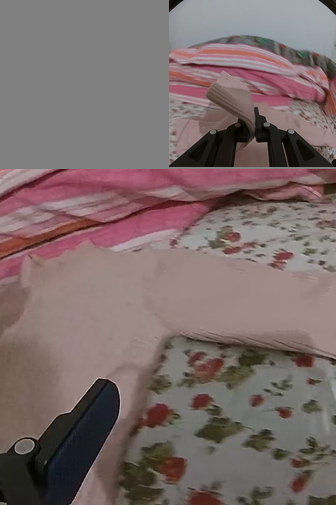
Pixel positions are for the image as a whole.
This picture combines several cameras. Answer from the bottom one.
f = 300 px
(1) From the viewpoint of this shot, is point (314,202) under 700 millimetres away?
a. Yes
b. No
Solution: a
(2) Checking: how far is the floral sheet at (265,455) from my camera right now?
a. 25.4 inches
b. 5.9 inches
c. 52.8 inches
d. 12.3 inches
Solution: b
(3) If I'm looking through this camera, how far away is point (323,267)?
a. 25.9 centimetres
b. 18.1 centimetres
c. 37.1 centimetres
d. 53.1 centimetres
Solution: a
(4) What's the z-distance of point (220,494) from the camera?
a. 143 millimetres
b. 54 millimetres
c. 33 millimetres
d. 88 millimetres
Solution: a
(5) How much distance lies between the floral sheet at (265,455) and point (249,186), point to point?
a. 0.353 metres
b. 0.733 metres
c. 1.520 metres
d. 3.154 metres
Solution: a
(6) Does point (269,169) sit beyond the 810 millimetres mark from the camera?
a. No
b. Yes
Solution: a
